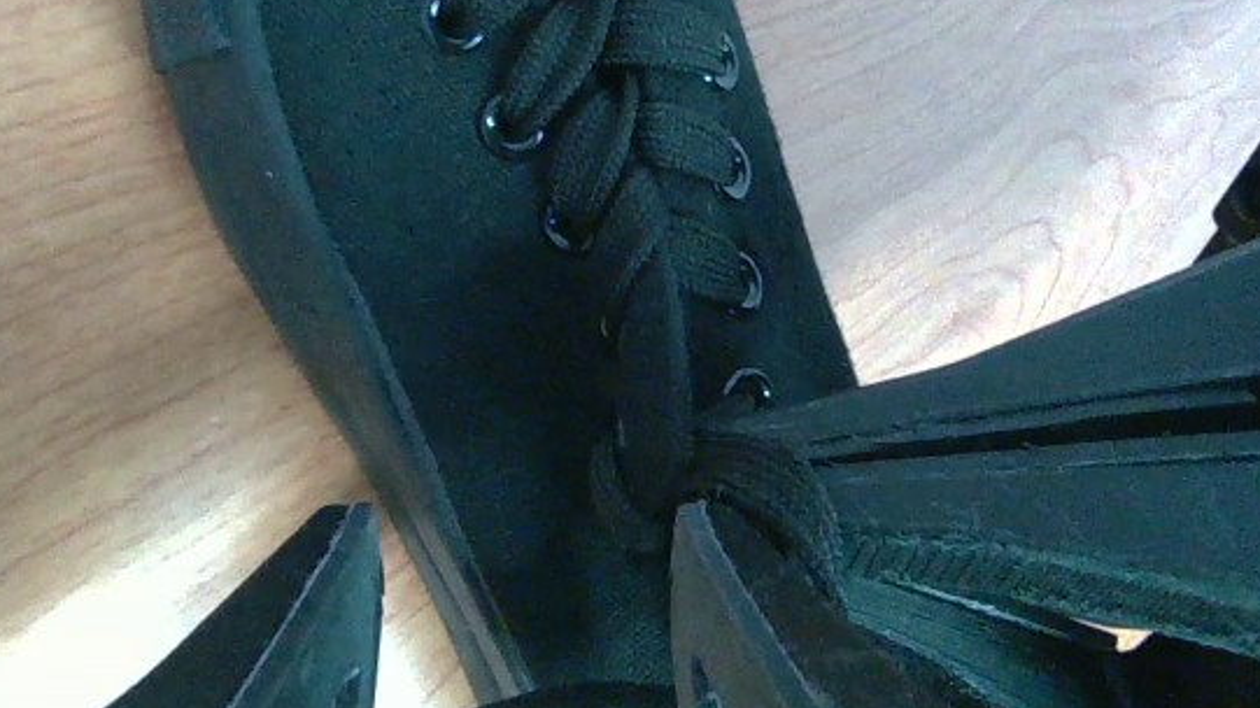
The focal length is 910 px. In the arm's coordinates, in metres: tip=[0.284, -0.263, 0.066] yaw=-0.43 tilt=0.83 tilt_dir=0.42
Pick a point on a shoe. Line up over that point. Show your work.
Shoe: pixel (446, 36)
Going straight down, the gripper lands at: (314, 501)
Gap right in the picture ~ 0.001 m
Gap up in the picture ~ 0.064 m
Picture right, in the arm's axes = (cos(yaw), sin(yaw)) = (cos(-0.43), sin(-0.43)) = (0.909, -0.417)
Picture up, in the arm's axes = (-sin(yaw), cos(yaw)) = (0.417, 0.909)
Move = gap right * picture right + gap up * picture up = 0.001 * (0.909, -0.417) + 0.064 * (0.417, 0.909) = (0.028, 0.058) m
Goal = tip + move = (0.284, -0.263) + (0.028, 0.058) = (0.312, -0.205) m
Length of the move = sqrt(0.028**2 + 0.058**2) = 0.064 m
Lined up before moving (within 0.02 m)? 0.064 >= 0.02, so no
